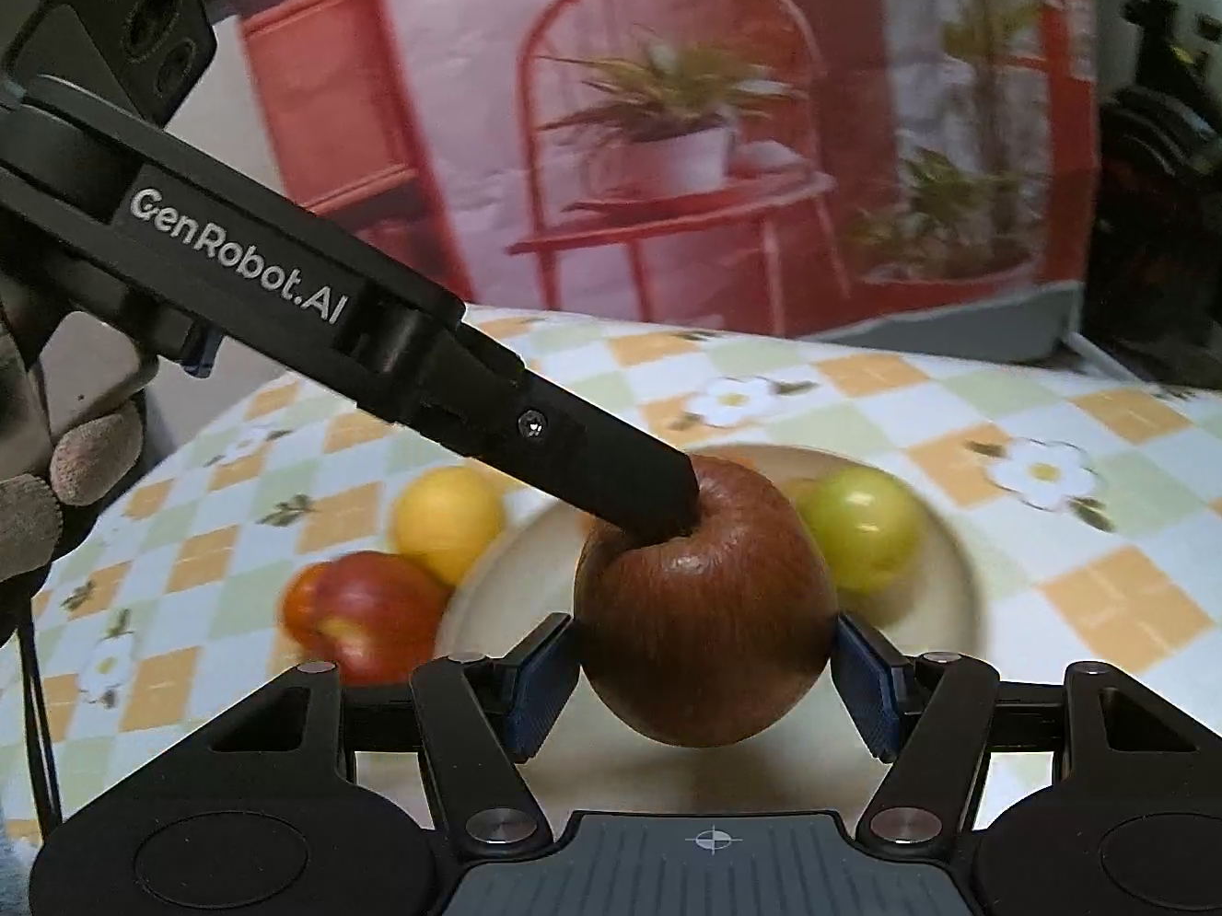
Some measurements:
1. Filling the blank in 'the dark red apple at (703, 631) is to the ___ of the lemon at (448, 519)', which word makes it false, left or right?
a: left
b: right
a
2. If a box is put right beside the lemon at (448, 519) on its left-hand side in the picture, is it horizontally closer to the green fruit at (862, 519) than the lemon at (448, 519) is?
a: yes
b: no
b
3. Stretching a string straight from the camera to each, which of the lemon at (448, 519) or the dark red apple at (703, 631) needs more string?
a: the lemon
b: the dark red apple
a
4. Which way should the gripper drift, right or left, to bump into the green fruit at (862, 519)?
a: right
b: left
a
